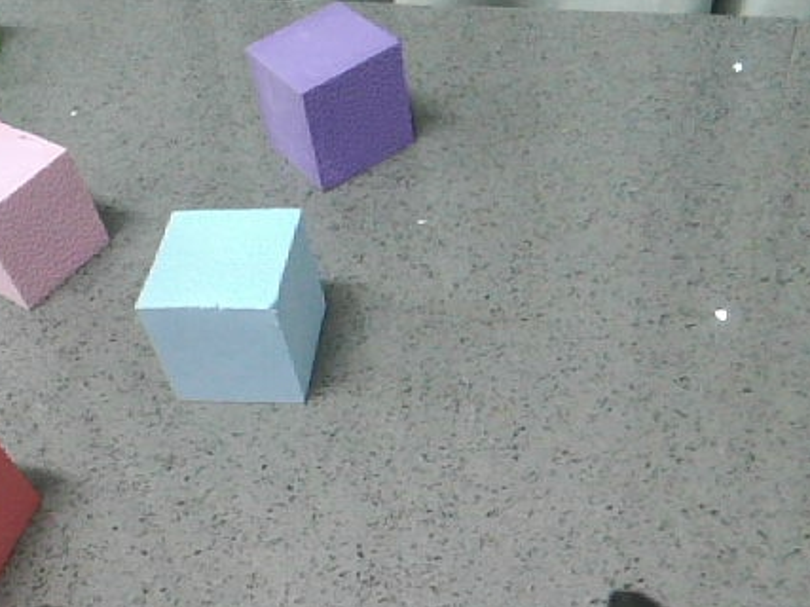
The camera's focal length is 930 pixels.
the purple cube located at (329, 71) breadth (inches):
3.2
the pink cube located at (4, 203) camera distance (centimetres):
44.0
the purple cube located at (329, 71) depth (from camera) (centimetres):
45.9
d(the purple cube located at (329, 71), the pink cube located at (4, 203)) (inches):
6.6
